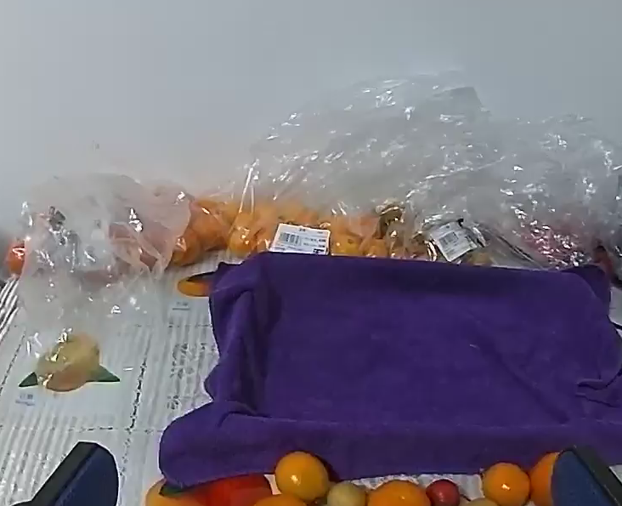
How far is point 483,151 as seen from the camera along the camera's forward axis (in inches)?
21.59

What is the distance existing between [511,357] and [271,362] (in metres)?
0.20

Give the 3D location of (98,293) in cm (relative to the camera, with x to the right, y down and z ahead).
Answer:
(-19.1, 3.4, 44.4)

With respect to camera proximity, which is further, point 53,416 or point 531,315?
point 531,315

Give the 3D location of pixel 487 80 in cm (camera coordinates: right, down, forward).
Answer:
(21.0, -21.2, 58.4)

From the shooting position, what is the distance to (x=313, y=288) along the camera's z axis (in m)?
0.49

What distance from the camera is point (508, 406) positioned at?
1.242 feet

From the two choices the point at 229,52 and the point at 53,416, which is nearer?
the point at 53,416

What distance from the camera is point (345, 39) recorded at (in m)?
0.55

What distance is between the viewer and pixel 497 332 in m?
0.46

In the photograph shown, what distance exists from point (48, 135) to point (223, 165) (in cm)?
22.4

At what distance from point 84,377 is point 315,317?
0.689 feet

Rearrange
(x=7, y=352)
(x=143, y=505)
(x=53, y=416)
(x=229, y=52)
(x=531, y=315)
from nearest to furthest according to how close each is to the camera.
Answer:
(x=143, y=505), (x=53, y=416), (x=7, y=352), (x=531, y=315), (x=229, y=52)

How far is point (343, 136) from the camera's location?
1.859 ft

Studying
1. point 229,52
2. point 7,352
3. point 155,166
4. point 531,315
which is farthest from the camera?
point 155,166

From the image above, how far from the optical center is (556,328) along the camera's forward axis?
1.512ft

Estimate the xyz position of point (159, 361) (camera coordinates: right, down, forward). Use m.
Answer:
(-0.126, 0.088, 0.414)

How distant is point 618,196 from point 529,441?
0.30m

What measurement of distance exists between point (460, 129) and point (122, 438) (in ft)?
1.53

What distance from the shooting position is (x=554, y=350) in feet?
1.43

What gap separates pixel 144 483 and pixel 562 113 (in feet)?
2.06

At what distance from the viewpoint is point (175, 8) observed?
0.52 meters

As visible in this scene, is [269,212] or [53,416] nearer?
[53,416]
